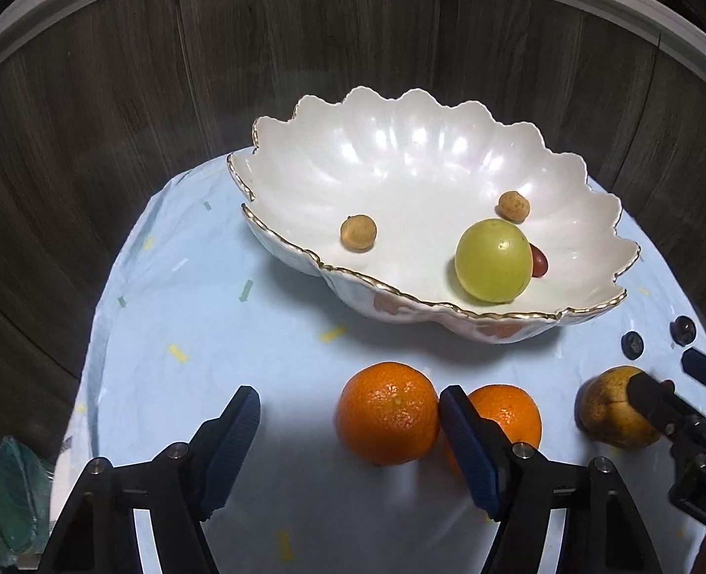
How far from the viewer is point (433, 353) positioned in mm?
160

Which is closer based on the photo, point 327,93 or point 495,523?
point 495,523

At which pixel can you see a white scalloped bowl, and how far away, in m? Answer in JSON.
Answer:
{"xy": [401, 122], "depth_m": 0.275}

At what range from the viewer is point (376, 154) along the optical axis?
271mm

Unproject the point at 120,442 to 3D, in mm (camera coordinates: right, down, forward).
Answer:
(-127, 82, 113)

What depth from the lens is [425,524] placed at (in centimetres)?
10.2

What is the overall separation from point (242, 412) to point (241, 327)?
0.266ft

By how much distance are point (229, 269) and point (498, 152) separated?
27.0cm

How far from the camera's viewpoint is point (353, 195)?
0.800ft

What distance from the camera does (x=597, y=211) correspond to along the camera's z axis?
0.582ft

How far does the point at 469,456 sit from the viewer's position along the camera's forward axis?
0.08 m

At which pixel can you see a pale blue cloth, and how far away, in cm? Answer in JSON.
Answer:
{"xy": [203, 321], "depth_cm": 16.8}

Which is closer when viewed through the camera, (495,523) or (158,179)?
(495,523)

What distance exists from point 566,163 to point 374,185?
18.2cm

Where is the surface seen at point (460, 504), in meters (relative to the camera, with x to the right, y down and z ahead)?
(0.051, 0.099, 0.108)

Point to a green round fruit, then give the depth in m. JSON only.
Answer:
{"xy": [492, 262], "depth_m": 0.149}

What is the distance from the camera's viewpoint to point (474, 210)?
238mm

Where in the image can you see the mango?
[608,410]

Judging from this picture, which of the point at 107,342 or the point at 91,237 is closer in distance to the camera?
the point at 107,342

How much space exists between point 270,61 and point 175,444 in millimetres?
422

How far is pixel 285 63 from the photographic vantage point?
322mm
